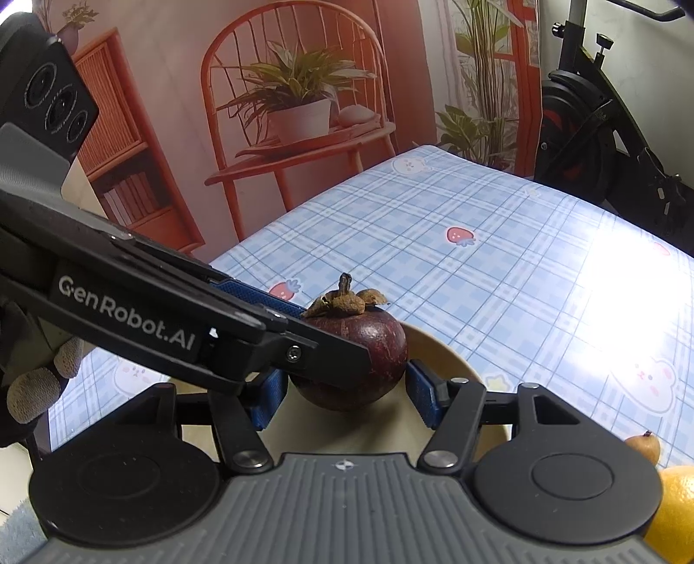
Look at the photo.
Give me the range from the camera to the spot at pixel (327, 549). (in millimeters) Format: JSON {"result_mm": 36}
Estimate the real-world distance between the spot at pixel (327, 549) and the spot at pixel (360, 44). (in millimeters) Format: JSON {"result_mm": 727}
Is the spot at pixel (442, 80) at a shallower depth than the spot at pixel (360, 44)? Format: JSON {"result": false}
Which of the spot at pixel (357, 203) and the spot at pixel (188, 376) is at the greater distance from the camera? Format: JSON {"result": "spot at pixel (357, 203)"}
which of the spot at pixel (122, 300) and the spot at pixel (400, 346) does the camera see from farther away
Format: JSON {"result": "spot at pixel (400, 346)"}
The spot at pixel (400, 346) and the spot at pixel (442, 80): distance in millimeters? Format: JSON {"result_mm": 731}
